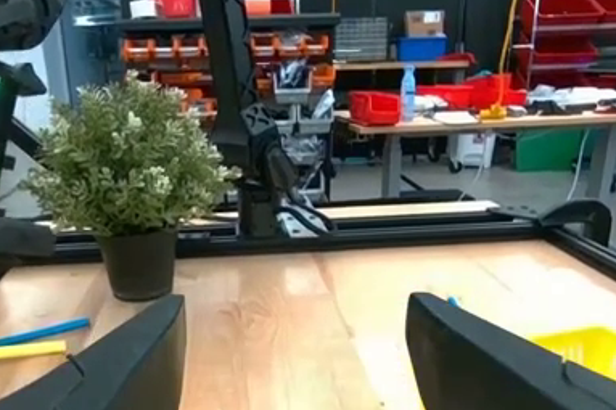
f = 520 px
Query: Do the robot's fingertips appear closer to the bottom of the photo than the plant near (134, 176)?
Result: Yep.
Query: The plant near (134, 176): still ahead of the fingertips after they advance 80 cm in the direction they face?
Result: Nope.
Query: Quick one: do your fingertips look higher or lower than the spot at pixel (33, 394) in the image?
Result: The fingertips are higher in the image.
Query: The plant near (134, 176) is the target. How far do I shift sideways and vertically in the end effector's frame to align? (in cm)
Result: In gripper coordinates, pointing the fingers straight at the plant near (134, 176) calls for a shift of 10.9 cm to the left and 6.3 cm down.
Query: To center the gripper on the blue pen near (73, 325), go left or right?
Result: The blue pen near (73, 325) lies to the gripper's left.
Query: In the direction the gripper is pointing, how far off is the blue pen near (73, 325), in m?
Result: Along the gripper's pointing direction, the blue pen near (73, 325) lies ahead of the fingertips by 0.327 m.
